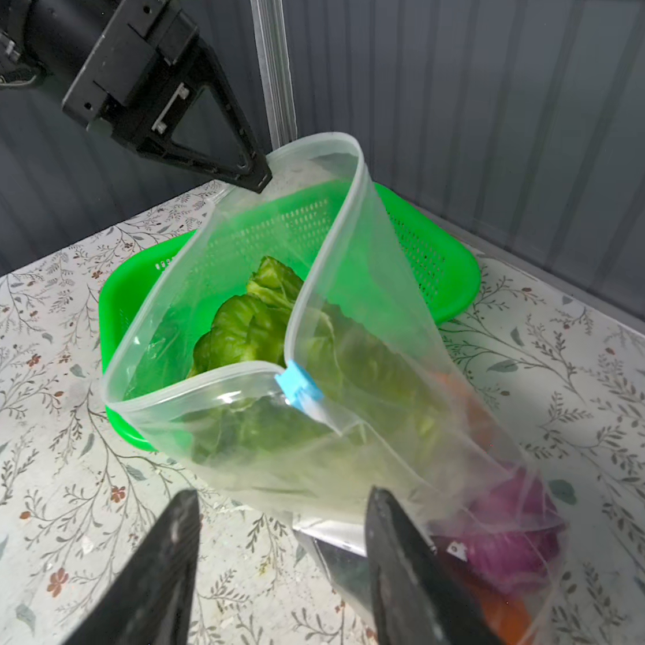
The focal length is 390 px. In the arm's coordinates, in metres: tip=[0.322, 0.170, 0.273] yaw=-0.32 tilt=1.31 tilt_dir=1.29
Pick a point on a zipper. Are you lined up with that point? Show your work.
Zipper: pixel (325, 253)
Where the gripper would land if lowered vertically: below the picture
Error right in the picture ≈ 0.018 m
Error up in the picture ≈ 0.081 m
Picture right, in the arm's axes = (cos(yaw), sin(yaw)) = (cos(-0.32), sin(-0.32)) = (0.949, -0.315)
Picture up, in the arm's axes = (-sin(yaw), cos(yaw)) = (0.315, 0.949)
Move = error right · picture right + error up · picture up = 0.018 · (0.949, -0.315) + 0.081 · (0.315, 0.949) = (0.043, 0.071) m
Target = tip + move = (0.322, 0.170) + (0.043, 0.071) = (0.365, 0.241) m
Length of the move = √(0.043² + 0.071²) = 0.083 m
Lined up (within 0.02 m)? 0.083 ≥ 0.02, so no
